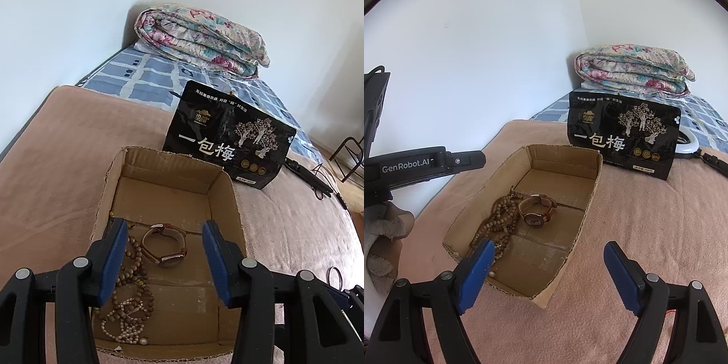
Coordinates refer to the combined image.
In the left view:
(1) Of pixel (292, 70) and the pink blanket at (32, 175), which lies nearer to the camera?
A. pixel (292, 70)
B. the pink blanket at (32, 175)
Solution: B
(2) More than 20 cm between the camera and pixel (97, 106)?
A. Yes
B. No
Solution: A
